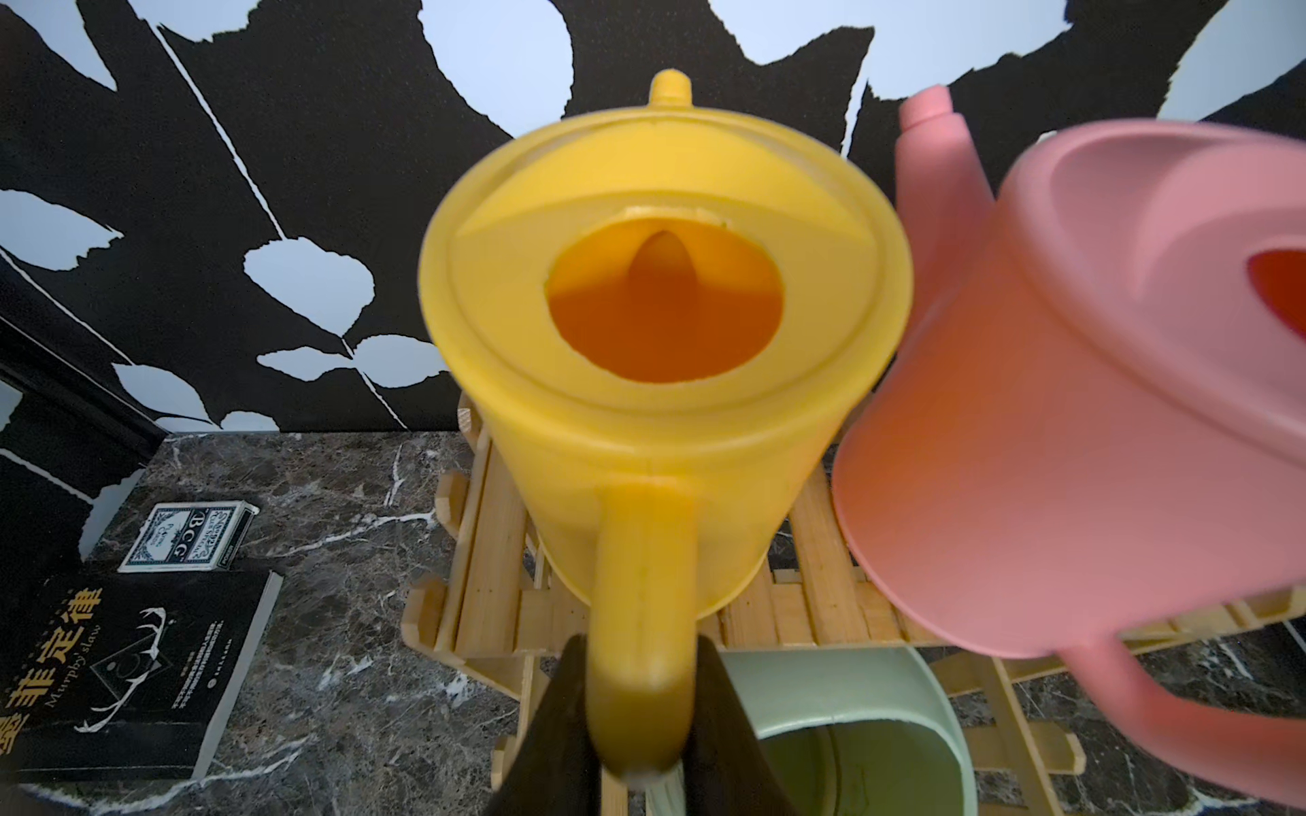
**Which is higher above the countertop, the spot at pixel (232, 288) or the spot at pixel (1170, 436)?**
spot at pixel (1170, 436)

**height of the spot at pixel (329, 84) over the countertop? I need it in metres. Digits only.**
0.341

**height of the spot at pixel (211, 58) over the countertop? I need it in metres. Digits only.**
0.354

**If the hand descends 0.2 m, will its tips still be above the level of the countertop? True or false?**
true

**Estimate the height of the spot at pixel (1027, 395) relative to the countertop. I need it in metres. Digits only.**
0.378

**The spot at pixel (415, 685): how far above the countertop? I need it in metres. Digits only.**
0.000

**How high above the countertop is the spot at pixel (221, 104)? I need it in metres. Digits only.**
0.332

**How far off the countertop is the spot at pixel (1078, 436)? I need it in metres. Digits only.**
0.377

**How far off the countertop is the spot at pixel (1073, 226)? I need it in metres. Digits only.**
0.401

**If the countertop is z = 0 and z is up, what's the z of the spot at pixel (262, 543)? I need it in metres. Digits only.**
0.000

